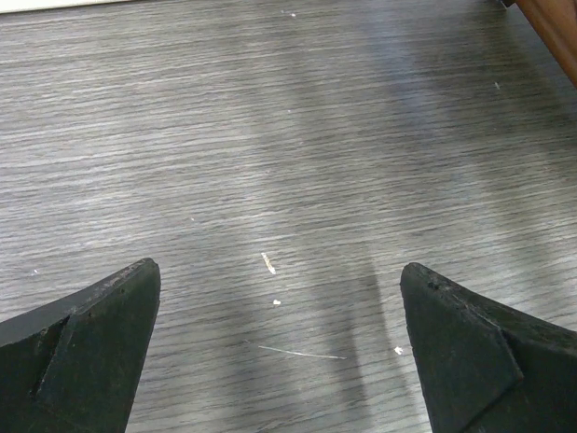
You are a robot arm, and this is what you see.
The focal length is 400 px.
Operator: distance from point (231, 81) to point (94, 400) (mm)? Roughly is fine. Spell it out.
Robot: one hundred sixty-four millimetres
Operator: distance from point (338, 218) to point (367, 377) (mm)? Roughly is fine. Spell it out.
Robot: seventy-one millimetres
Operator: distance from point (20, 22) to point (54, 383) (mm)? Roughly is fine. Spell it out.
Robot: two hundred sixteen millimetres
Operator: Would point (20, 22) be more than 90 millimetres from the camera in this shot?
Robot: yep
